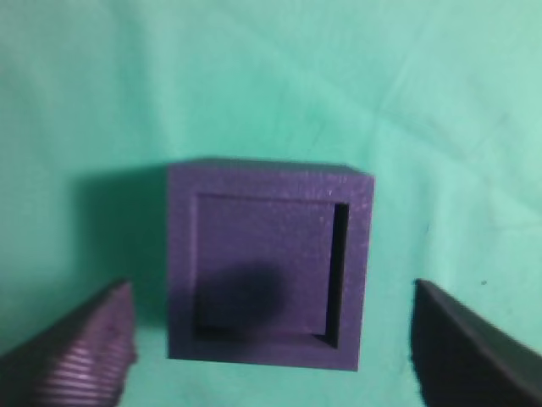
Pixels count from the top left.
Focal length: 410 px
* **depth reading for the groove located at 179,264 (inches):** 7.0
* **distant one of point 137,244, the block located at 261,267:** point 137,244
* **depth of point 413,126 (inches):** 9.6
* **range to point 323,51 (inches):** 9.4
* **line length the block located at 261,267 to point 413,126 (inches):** 5.1
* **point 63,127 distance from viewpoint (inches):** 10.0
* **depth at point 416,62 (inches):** 9.4
